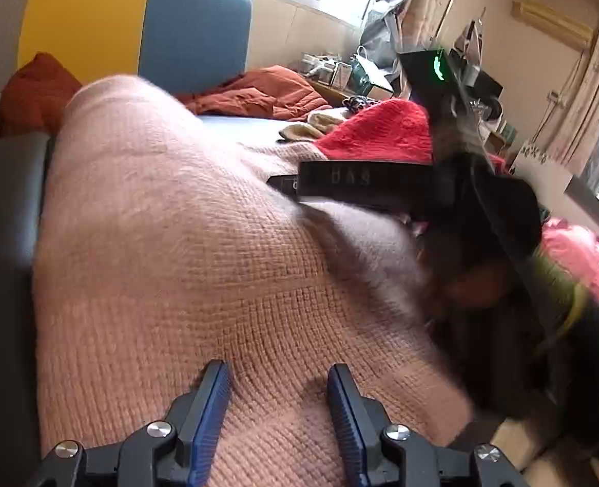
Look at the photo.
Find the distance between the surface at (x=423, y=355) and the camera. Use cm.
~15.0 centimetres
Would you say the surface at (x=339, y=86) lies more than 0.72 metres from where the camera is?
Yep
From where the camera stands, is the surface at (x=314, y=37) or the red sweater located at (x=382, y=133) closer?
The red sweater located at (x=382, y=133)
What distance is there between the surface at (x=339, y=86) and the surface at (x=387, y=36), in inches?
~17.3 inches
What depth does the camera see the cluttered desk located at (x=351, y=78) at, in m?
~1.348 metres
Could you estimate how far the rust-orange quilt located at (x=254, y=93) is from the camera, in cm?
~61.2 centimetres
